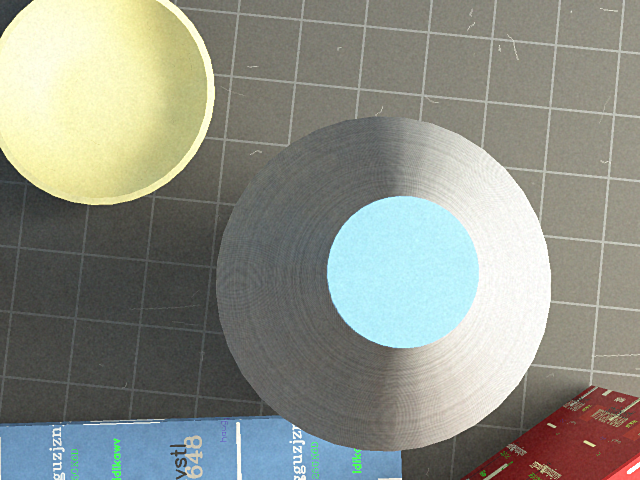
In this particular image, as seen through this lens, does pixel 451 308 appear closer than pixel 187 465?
Yes

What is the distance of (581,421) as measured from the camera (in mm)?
490

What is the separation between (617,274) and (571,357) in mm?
43

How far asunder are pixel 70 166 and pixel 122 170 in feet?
0.076

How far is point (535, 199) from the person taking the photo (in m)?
0.550

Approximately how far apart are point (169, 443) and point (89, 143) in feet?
0.460

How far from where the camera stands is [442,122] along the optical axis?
0.553 metres

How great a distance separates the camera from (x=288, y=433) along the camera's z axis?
52.8 centimetres

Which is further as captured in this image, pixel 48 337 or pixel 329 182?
pixel 48 337

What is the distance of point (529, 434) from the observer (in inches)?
21.00

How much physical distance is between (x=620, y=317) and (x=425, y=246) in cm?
33.2

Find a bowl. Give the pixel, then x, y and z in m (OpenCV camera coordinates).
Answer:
(103,96), at (-0.099, -0.066, 0.550)

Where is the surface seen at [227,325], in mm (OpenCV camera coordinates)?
(-24, 22, 312)

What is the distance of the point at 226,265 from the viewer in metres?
0.311

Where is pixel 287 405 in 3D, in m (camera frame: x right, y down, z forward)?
(-0.008, 0.042, 0.307)

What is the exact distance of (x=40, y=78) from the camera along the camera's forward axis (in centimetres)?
54.7

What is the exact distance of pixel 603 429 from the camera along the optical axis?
0.453 m

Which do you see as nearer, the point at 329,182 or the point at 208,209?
the point at 329,182
